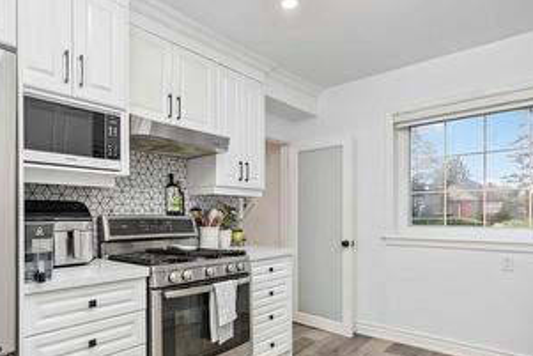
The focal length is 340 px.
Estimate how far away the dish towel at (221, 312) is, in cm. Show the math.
Endpoints: (223, 281), (222, 344)
Real span ~ 38.9 cm
Span in pixels = sqrt((223 - 222)**2 + (344 - 281)**2) = 63 px
Depth = focal length * real span / span in pixels = 340 * 38.9 / 63 = 209.9 cm
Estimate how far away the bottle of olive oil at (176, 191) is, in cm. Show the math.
Endpoints: (173, 173), (175, 215)
Real span ~ 34.2 cm
Span in pixels = sqrt((175 - 173)**2 + (215 - 173)**2) = 42 px
Depth = focal length * real span / span in pixels = 340 * 34.2 / 42 = 276.9 cm
